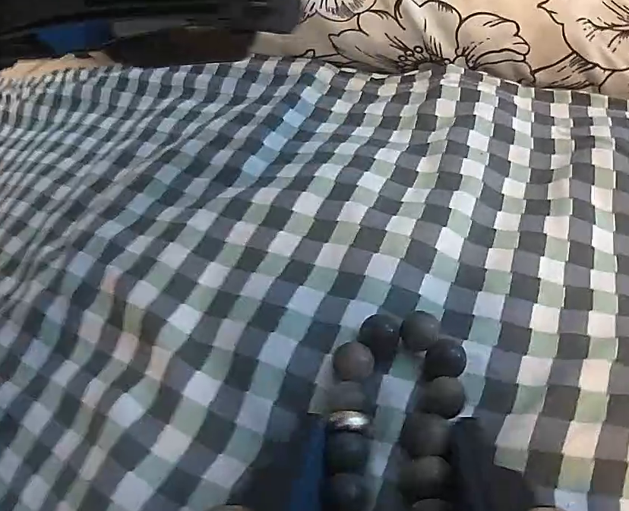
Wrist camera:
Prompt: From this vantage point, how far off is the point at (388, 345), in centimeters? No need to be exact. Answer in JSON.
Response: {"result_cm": 13}

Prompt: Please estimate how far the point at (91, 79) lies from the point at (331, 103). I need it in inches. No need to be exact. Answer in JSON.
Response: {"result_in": 7}

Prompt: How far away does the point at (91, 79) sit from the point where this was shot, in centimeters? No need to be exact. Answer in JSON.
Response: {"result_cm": 29}

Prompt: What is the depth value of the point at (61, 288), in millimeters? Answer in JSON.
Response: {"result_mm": 169}

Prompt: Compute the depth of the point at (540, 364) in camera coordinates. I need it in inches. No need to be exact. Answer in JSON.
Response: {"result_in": 5}

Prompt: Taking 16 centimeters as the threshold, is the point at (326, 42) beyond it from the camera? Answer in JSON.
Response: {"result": true}

